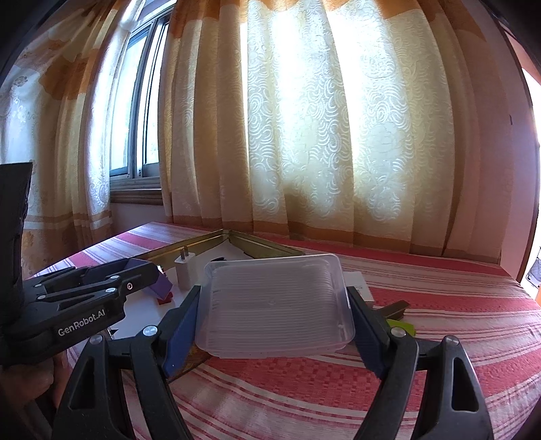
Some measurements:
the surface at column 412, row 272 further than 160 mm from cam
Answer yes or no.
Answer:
yes
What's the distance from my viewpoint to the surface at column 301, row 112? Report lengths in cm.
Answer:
42.8 cm
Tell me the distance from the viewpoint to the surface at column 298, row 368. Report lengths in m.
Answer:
0.175 m
